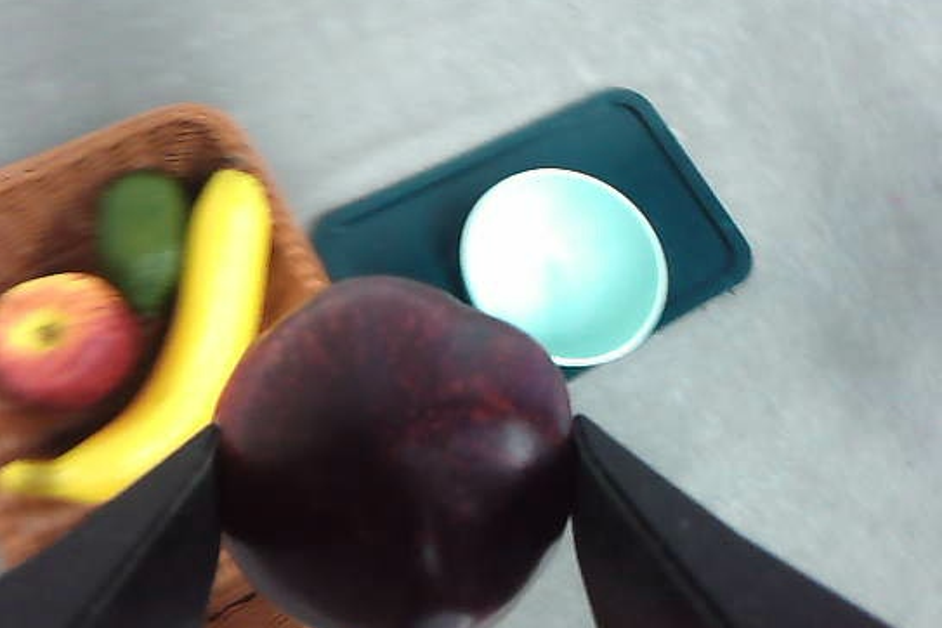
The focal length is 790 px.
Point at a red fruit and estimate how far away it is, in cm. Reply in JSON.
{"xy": [61, 332], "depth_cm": 39.0}
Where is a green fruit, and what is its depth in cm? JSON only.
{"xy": [141, 209], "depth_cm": 42.8}
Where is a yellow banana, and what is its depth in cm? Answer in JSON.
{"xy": [222, 283], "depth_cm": 41.7}
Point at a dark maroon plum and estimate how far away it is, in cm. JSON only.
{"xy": [396, 425], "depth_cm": 10.3}
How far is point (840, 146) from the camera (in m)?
0.585
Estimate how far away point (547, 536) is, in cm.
10.7
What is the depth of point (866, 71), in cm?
61.2
